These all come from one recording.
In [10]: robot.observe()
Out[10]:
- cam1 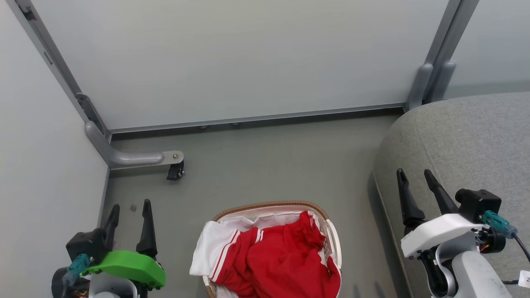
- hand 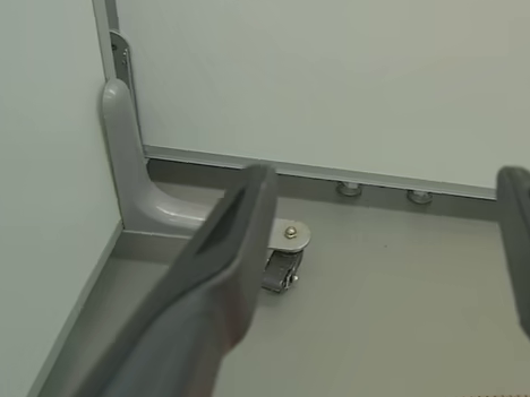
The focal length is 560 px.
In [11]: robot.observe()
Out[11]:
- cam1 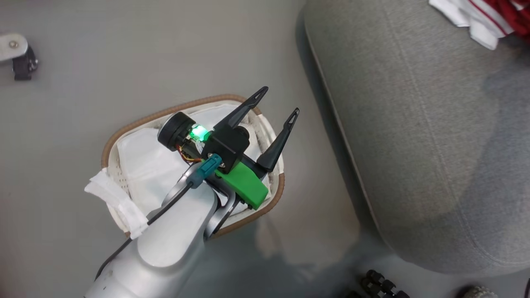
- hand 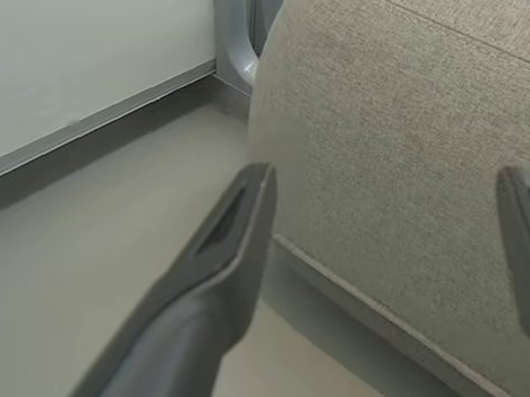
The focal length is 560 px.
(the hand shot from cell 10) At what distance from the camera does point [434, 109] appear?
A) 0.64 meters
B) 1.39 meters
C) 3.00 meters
A) 0.64 meters

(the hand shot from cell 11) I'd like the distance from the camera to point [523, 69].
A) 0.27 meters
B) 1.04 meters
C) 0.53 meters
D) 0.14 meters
A) 0.27 meters

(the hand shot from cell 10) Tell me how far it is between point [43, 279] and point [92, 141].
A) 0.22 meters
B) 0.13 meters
B) 0.13 meters

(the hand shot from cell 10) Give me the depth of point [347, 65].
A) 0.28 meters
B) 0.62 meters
B) 0.62 meters

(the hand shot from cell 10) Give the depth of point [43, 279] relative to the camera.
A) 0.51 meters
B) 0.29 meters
A) 0.51 meters

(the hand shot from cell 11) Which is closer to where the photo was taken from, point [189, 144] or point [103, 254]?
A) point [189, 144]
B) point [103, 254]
B) point [103, 254]

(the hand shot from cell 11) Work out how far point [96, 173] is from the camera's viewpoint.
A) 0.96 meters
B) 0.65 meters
B) 0.65 meters

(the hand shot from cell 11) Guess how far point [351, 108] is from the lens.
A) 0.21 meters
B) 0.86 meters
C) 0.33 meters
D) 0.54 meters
C) 0.33 meters

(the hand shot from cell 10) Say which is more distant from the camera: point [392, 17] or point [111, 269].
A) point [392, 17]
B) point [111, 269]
B) point [111, 269]

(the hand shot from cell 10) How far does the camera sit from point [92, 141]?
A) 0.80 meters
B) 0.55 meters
B) 0.55 meters

